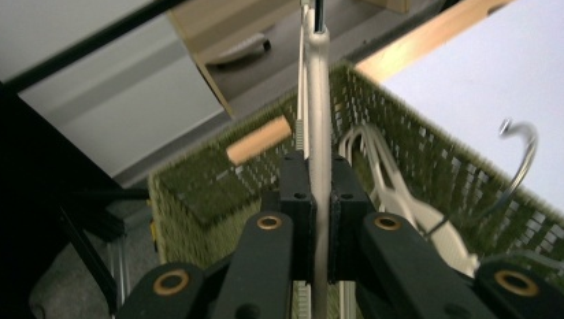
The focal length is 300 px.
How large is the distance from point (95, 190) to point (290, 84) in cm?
103.4

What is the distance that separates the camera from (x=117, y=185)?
4.079ft

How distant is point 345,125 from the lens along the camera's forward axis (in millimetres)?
400

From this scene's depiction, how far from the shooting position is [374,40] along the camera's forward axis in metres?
1.621

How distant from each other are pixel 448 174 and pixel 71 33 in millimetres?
1305

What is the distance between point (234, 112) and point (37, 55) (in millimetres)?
839

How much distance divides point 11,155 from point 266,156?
100.9 cm

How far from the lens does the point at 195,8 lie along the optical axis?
48.88 inches

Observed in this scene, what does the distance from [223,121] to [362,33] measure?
3.058 ft

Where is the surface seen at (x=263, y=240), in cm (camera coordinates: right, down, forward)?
(-0.4, 1.8, 6.5)

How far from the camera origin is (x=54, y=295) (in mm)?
1185

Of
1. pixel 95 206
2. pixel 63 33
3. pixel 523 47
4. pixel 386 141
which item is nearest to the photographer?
pixel 386 141

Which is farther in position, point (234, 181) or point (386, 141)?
point (234, 181)

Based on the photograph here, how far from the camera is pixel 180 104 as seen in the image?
140.6cm

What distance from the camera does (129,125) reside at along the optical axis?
1.349 metres

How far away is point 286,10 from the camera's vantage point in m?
1.412

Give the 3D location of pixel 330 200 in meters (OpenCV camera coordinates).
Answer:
(0.014, 0.012, 0.085)

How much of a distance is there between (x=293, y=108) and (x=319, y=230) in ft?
0.907

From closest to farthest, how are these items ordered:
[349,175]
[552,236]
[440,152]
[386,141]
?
[349,175] < [552,236] < [440,152] < [386,141]

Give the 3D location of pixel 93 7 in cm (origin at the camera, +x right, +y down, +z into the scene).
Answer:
(-67.5, -54.6, 105.3)

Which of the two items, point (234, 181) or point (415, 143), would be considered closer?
point (415, 143)

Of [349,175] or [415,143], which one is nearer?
[349,175]

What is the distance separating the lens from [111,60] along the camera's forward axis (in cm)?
116.8
